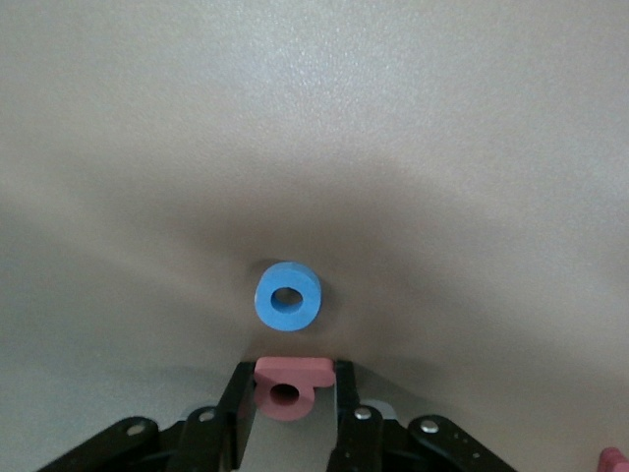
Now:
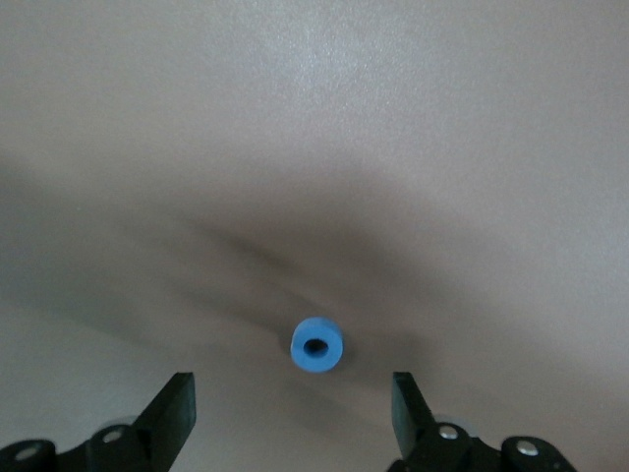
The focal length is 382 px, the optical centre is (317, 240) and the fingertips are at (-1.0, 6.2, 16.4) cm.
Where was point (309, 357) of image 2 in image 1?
[277, 311]
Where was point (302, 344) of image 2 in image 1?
[269, 293]
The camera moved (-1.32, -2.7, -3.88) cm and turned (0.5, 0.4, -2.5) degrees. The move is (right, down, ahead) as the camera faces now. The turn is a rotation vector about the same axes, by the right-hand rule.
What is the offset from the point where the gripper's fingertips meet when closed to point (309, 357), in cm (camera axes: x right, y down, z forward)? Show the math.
Match in image 1: (277, 311)
Lens distortion: small
With the camera's turn undone = (277, 311) rotated by (-0.5, -0.4, 2.5) degrees = (271, 313)
Disparity in y = 313 − 357 = -44 px
Pixels from centre = 313 − 240 = 73 px
Depth = (focal length × move down − pixels from centre × move ahead) ÷ disparity = (382 × (-2.7) − 73 × (-3.88)) ÷ (-44) = (-1031.4 − (-283.24)) ÷ (-44) = -748.16 ÷ (-44) = 17.0 cm
Right of the camera = (x − centre x) × depth ÷ focal length = (309 − 317) × 17.0 ÷ 382 = -0.4 cm
Down from the camera = (y − centre y) × depth ÷ focal length = (357 − 240) × 17.0 ÷ 382 = 5.2 cm
Offset = (right, down, depth) − fingertips = (-0.4, 5.2, 17.0) − (-1.0, 6.2, 16.4) = (0.6, -1.0, 0.6) cm
Between the fingers? maybe
